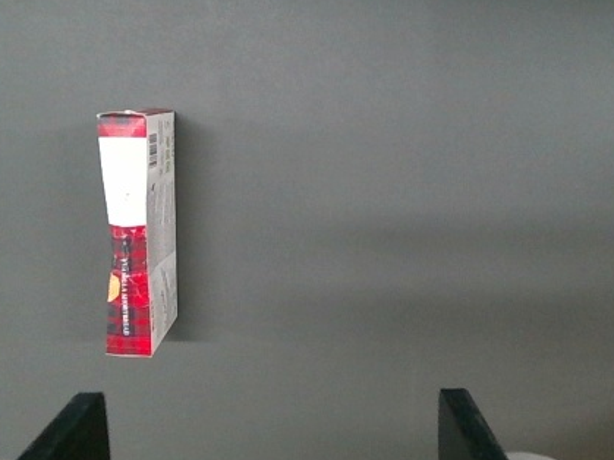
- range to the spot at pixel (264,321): 56.2 centimeters.
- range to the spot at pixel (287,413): 58.3 centimeters.
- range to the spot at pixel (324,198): 53.7 centimeters.
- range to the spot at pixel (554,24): 50.3 centimeters.
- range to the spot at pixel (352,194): 53.6 centimeters.
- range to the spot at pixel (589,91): 51.6 centimeters.
